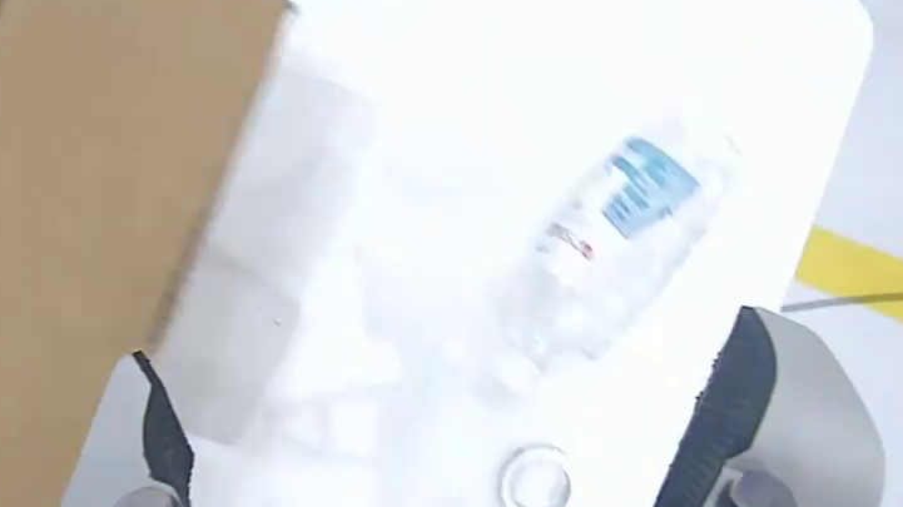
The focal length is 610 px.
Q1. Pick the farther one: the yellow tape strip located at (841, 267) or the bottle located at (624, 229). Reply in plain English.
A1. Between the bottle located at (624, 229) and the yellow tape strip located at (841, 267), the one that lies farther from the camera is the yellow tape strip.

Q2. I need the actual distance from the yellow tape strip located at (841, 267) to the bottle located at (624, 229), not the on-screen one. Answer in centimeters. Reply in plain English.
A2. From the yellow tape strip located at (841, 267) to the bottle located at (624, 229) it is 81.8 cm.

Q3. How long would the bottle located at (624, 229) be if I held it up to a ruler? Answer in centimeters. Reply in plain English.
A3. At full length, the bottle located at (624, 229) measures close to 18.7 cm.

